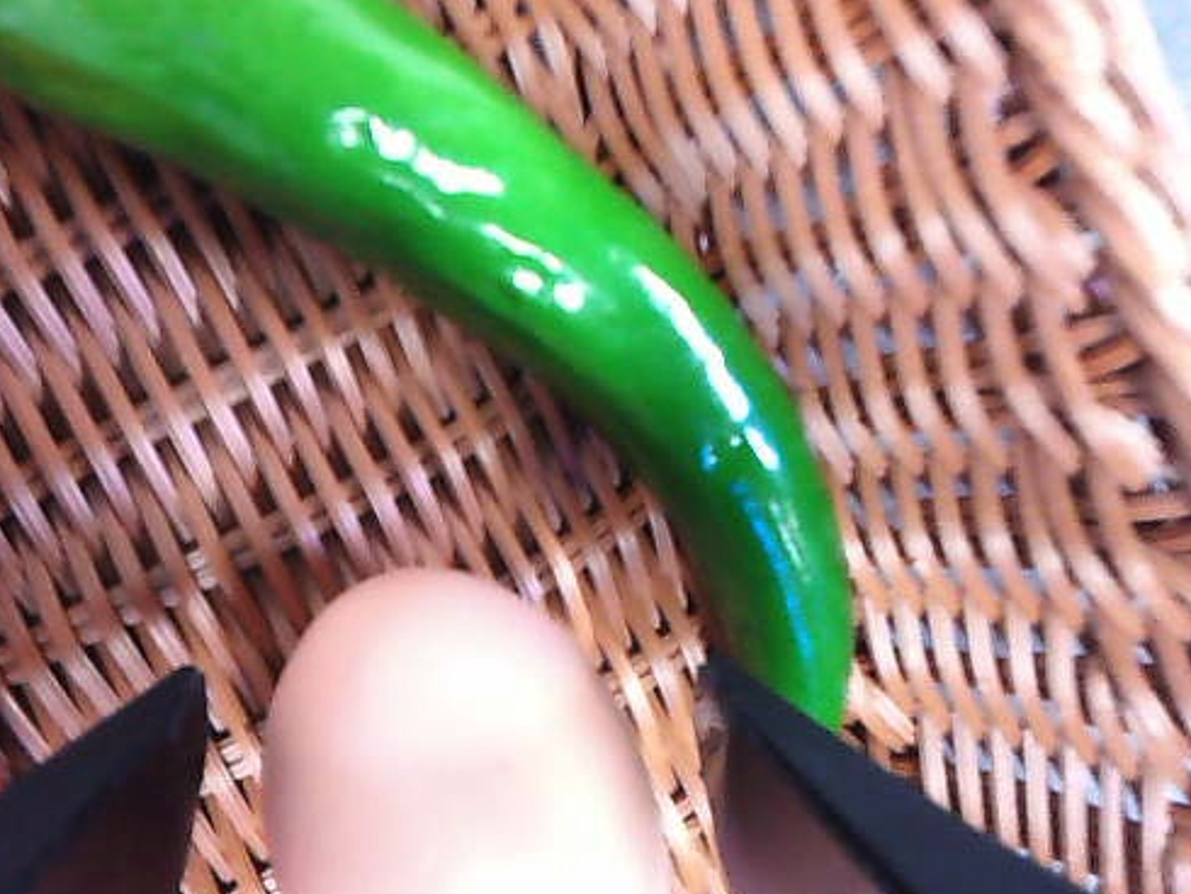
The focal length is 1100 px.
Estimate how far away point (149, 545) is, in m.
0.142
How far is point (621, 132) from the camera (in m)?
0.145
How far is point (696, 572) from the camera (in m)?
0.148
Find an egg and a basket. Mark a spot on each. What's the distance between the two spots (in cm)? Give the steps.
Egg: pixel (467, 844), depth ≈ 11.3 cm
Basket: pixel (866, 61), depth ≈ 11.9 cm
Gap in the image plane ≈ 9.2 cm
Depth gap = 11.9 - 11.3 = 0.6 cm
Total distance = √(gap in the image plane² + depth gap²) = √(9.2² + 0.6²) = 9.2 cm
